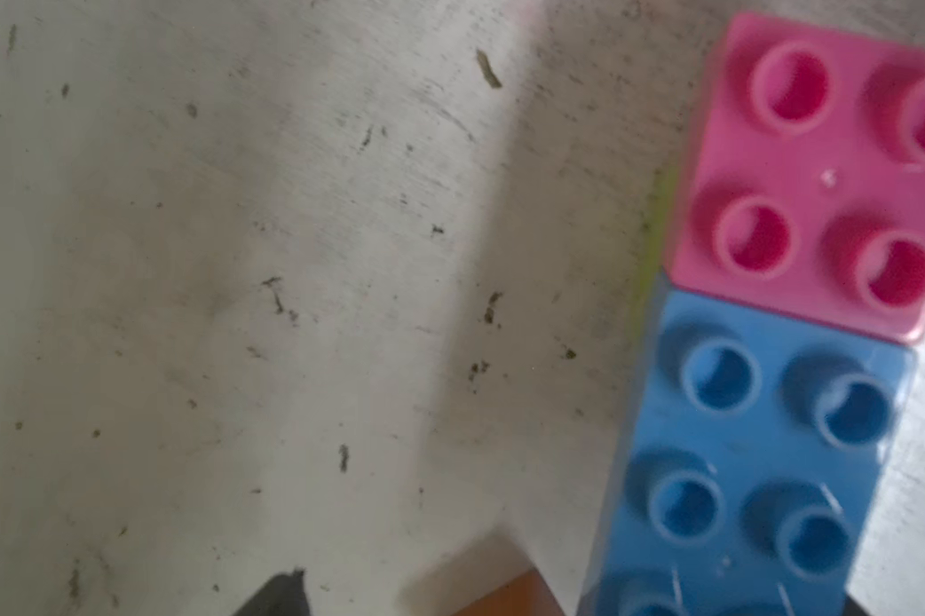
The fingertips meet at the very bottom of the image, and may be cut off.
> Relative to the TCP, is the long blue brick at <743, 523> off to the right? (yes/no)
Yes.
